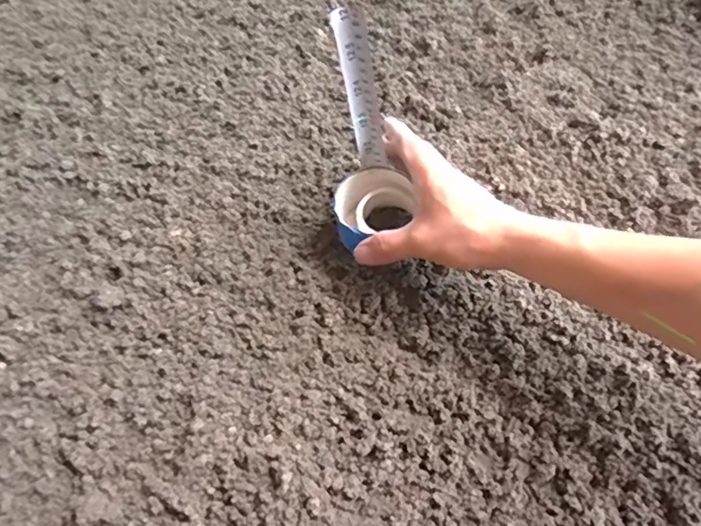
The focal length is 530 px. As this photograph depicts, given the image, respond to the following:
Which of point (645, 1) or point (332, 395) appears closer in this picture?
point (332, 395)

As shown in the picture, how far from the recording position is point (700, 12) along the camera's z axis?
1.905ft

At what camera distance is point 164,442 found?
419 millimetres

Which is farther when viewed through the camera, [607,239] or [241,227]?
[241,227]

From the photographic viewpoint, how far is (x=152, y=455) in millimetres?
417

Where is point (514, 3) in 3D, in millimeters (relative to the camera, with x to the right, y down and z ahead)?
(202, -319, 625)

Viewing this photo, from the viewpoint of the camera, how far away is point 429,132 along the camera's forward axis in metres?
0.548

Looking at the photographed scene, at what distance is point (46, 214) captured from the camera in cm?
54.3

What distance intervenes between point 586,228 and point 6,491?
464mm

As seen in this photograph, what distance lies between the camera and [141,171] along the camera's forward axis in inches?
21.98

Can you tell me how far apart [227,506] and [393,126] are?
1.063ft

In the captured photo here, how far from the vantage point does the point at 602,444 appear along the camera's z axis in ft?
1.266

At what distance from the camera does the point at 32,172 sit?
571 millimetres

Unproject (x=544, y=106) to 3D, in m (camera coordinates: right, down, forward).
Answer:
(0.209, -0.168, 0.547)

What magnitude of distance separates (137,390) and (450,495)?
0.258 m

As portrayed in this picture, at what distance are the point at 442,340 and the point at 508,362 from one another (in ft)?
0.183

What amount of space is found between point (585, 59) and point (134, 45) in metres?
0.541

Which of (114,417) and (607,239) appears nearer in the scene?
(607,239)

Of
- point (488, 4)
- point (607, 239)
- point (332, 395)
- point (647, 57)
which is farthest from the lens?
point (488, 4)

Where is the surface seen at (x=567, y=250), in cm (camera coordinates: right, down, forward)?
(14.5, -0.8, 34.2)

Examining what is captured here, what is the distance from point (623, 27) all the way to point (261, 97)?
431 millimetres

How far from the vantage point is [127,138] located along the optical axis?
1.912 feet

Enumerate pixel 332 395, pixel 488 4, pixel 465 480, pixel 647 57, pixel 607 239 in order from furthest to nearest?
pixel 488 4 → pixel 647 57 → pixel 332 395 → pixel 465 480 → pixel 607 239
